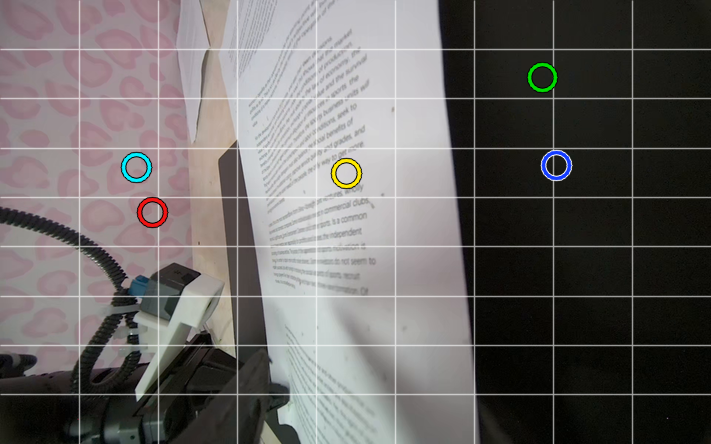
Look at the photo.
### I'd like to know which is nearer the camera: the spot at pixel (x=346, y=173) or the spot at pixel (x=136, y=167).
Of the spot at pixel (x=346, y=173) and the spot at pixel (x=136, y=167), the shallower in depth is the spot at pixel (x=346, y=173).

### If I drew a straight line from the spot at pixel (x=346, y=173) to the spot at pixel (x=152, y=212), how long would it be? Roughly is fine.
From the spot at pixel (x=346, y=173) to the spot at pixel (x=152, y=212) it is 73 cm.

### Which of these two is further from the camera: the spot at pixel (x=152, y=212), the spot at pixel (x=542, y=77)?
Of the two, the spot at pixel (x=152, y=212) and the spot at pixel (x=542, y=77), the farther is the spot at pixel (x=152, y=212).

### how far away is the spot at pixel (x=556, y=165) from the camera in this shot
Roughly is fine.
The spot at pixel (x=556, y=165) lies at roughly 7 cm from the camera.

